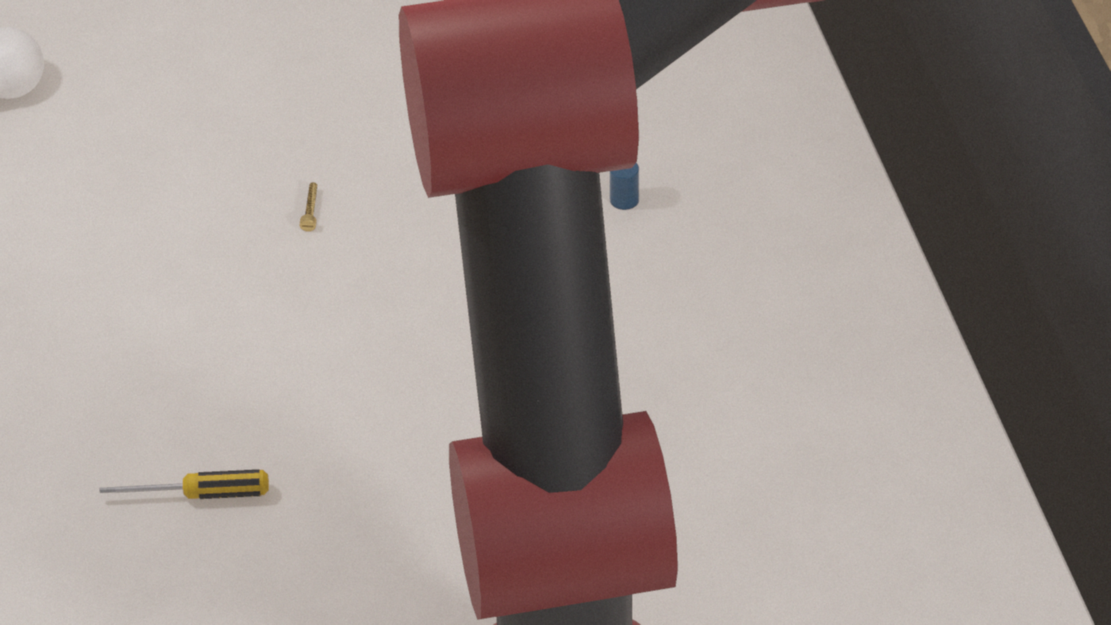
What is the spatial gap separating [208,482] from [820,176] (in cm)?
49.5

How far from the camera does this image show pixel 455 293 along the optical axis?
217.8cm

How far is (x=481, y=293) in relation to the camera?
171.7 centimetres

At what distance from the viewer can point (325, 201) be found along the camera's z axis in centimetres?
224.4

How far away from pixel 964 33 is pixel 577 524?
732 mm

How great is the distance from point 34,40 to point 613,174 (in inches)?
16.99

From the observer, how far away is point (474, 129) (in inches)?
65.04

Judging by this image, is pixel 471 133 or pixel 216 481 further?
pixel 216 481

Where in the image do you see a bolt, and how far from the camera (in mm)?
(309, 216), 2216 mm

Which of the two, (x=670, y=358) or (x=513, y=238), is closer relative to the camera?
(x=513, y=238)

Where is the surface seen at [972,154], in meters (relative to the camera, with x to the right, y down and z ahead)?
(0.304, -0.115, 2.376)

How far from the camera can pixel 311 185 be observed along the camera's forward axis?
2.24 metres

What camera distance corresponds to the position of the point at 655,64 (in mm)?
1735

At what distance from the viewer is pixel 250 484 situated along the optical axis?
6.695ft

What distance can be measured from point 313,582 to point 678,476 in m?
0.24

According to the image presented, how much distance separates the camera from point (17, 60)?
2.29 metres

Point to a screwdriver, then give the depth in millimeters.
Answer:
(209, 485), 2040 millimeters

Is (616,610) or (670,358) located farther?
(670,358)

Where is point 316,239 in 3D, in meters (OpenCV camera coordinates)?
(-0.163, -0.050, 2.217)
